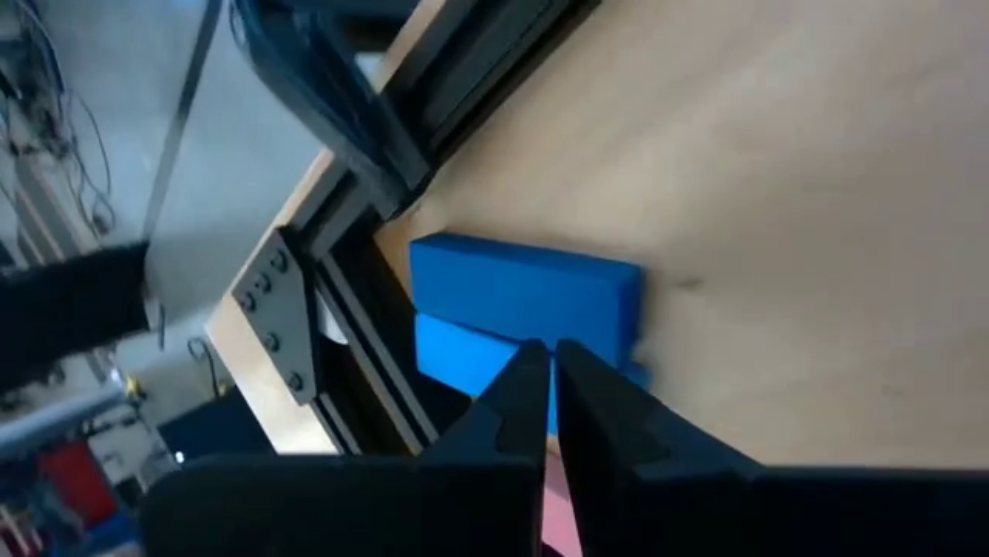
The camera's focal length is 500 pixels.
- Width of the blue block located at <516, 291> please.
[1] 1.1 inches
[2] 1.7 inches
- [1]
